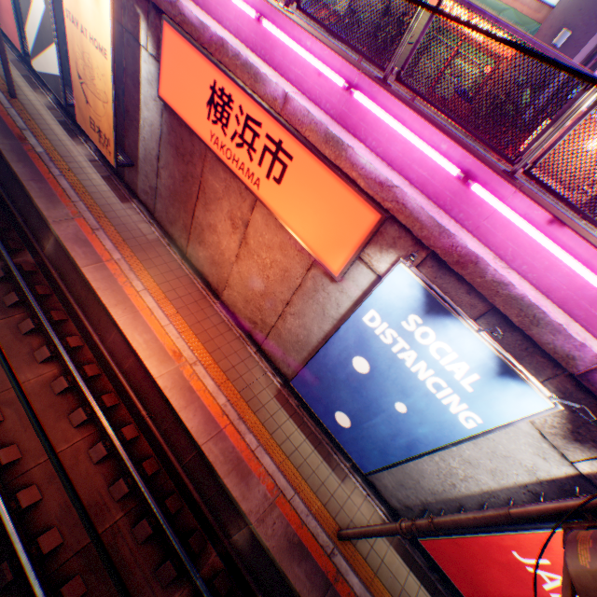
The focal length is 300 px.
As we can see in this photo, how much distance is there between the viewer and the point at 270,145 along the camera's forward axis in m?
5.84

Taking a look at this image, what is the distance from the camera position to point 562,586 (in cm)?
275

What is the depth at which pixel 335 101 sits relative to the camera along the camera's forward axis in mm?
5180

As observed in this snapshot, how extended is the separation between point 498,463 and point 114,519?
7899 mm

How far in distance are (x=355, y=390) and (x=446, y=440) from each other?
173 cm

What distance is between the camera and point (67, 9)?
805 cm

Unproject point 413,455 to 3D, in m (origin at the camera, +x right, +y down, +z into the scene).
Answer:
(2.15, 2.93, 5.56)

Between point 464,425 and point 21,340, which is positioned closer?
point 464,425

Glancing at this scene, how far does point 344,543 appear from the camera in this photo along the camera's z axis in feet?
22.7

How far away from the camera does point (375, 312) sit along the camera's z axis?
16.4 ft

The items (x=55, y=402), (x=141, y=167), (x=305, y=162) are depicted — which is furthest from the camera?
(x=141, y=167)

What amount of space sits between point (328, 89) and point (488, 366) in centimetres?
513

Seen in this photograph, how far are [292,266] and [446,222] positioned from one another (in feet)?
11.2

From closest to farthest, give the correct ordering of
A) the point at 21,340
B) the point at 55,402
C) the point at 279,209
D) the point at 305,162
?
the point at 305,162 < the point at 279,209 < the point at 55,402 < the point at 21,340

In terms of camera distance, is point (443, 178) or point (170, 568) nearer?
point (443, 178)

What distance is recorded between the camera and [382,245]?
5.16m

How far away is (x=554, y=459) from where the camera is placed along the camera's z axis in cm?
459

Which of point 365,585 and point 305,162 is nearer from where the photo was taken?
point 305,162

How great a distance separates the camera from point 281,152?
574 cm

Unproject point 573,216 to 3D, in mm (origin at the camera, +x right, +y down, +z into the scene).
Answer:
(9627, -2860, 10461)

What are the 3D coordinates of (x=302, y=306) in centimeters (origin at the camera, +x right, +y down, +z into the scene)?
(10, 19, 710)

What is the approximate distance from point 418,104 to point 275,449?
1370cm

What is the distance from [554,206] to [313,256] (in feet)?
32.0
